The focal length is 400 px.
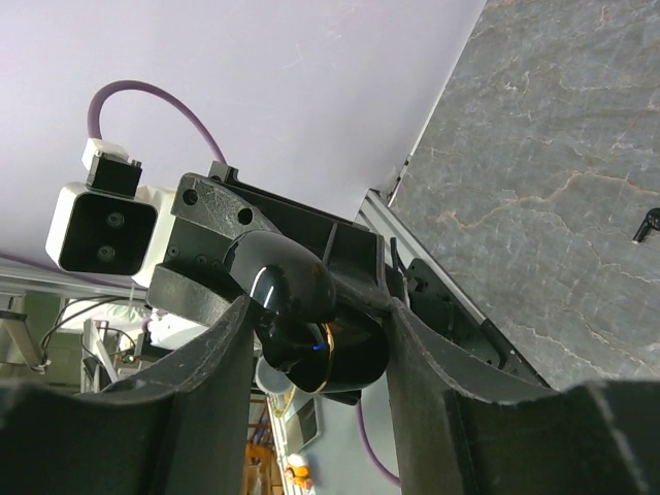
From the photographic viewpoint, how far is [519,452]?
5.0cm

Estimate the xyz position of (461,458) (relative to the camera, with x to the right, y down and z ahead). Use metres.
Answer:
(0.021, 0.032, 0.062)

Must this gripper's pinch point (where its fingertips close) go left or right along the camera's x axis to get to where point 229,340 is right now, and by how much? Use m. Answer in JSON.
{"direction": "left", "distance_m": 0.022}

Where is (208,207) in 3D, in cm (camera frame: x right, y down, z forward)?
(-5.5, -1.9, 18.6)

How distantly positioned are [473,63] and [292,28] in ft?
0.84

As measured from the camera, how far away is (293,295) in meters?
0.10

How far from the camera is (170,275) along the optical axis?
0.629 feet

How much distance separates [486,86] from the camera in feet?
1.68

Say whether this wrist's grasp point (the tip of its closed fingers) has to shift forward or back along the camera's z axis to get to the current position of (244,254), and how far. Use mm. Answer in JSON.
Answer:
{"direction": "back", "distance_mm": 32}

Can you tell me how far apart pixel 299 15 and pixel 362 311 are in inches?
22.04

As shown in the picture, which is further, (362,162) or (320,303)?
(362,162)

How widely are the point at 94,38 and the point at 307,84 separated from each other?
11.35 inches

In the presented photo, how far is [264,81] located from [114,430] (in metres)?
0.61

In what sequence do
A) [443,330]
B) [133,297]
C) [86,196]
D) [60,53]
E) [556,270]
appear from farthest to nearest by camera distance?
1. [133,297]
2. [60,53]
3. [443,330]
4. [556,270]
5. [86,196]

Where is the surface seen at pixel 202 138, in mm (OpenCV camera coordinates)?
(-192, -168, 615)

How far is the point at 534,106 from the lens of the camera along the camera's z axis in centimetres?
43.9

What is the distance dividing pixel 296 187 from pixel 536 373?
0.47 meters

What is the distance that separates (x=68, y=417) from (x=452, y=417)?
0.175 ft

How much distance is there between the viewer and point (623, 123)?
0.35 meters

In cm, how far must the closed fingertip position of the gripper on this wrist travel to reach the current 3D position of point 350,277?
1.5

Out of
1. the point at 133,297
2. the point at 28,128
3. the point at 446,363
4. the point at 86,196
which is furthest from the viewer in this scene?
the point at 133,297

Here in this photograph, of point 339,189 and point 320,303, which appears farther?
point 339,189

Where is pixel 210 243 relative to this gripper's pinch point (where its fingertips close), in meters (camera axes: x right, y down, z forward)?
(-0.057, -0.023, 0.053)

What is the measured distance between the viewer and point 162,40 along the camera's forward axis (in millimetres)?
534

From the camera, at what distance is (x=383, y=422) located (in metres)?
0.57

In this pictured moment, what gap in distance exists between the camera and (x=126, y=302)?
0.69 metres

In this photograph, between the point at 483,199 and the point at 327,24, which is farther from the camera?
the point at 327,24
